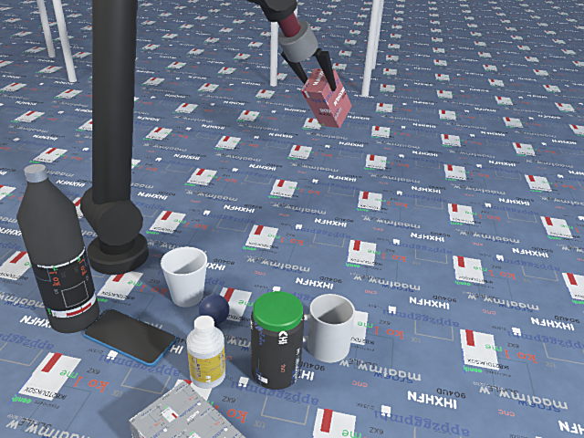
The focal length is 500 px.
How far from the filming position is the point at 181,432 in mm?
680

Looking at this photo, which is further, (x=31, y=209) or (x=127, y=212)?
(x=127, y=212)

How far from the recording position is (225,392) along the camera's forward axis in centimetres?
80.8

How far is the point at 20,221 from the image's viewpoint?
77.7cm

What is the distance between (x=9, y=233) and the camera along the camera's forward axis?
1143mm

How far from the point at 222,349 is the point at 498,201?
914 millimetres

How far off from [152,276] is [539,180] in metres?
1.128

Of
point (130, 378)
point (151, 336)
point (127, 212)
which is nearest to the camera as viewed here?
point (130, 378)

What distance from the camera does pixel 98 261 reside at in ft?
3.348

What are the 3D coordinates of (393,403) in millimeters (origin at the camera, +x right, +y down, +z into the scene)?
(164, 298, 804)

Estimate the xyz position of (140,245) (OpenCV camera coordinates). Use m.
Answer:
(-0.322, 0.057, 1.066)

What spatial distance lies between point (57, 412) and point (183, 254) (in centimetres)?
34.7

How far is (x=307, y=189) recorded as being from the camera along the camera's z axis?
4.481 ft

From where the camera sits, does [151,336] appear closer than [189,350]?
No

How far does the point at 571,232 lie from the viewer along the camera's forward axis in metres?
1.243

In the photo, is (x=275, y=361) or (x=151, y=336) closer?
(x=275, y=361)

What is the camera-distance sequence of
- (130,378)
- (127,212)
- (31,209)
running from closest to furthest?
1. (31,209)
2. (130,378)
3. (127,212)

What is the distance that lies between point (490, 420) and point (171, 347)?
54.1 cm

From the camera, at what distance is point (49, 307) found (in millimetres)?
870

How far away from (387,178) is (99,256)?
810 millimetres

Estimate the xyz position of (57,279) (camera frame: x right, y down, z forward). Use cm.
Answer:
(-39.0, 10.1, 83.1)

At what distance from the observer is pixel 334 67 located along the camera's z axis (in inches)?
91.26

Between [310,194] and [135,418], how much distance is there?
2.558ft
